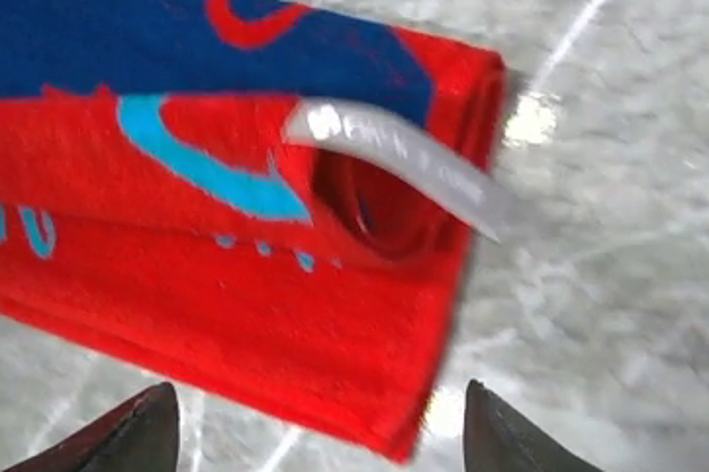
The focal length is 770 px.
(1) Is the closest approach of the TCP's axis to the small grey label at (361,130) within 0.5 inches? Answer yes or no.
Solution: No.
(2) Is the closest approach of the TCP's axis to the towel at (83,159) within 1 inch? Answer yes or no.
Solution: No.
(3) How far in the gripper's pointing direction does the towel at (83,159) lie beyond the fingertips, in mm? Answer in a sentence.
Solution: Looking down the gripper's axis, the fingertips are behind the towel at (83,159) by 110 millimetres.
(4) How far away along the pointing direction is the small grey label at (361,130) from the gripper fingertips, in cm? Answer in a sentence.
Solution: The along-axis distance from the fingertips to the small grey label at (361,130) works out to 5.7 centimetres.
